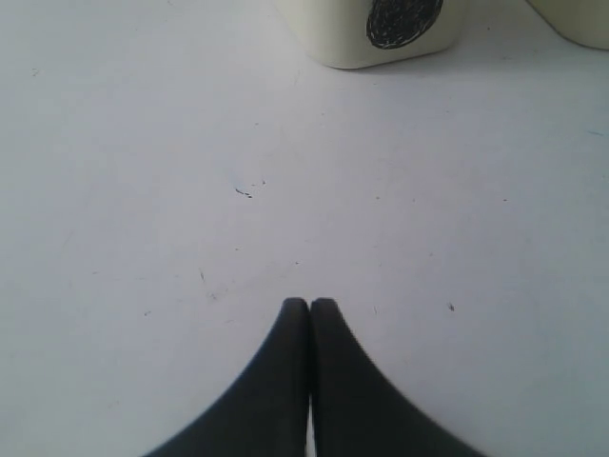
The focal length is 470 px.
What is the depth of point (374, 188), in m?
0.312
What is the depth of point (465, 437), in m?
0.200
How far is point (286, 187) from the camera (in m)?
0.313
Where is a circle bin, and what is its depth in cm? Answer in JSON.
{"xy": [343, 38], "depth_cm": 37.9}
